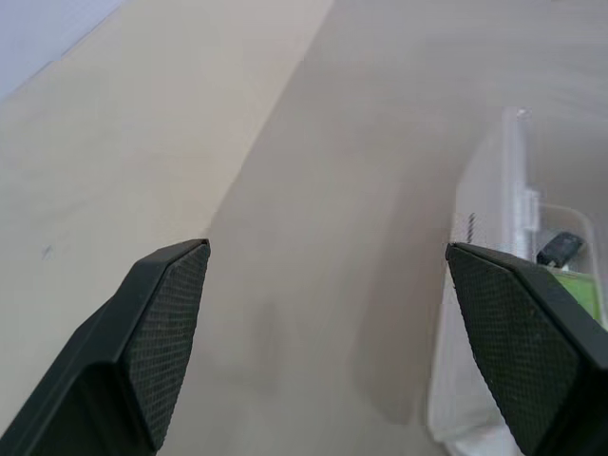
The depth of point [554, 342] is 6.1 cm.
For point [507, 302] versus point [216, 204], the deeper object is point [216, 204].
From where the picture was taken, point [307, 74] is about 45.7 cm away.
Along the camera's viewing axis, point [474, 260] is 8.9 cm out.
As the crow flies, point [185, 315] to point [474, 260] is 6.8 cm.
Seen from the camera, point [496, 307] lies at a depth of 7.7 cm.
